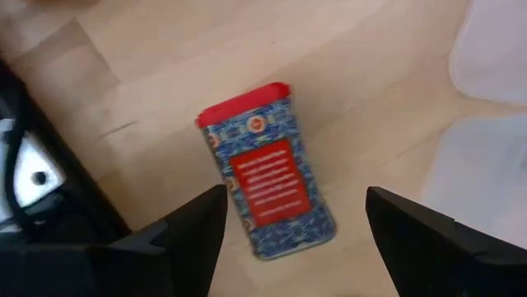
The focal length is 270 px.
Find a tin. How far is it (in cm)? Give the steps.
Position in the image: (268, 186)
Edge pixels: (239, 95), (292, 252)
Apparent size = sqrt((292 - 239)^2 + (252 - 95)^2) = 166 px
Actual size: about 9.2 cm
Depth = focal length * actual size / apparent size = 270 * 9.2 / 166 = 15.0 cm
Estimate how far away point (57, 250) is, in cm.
3.7
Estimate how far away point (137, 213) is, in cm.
19.6
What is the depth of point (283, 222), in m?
0.147
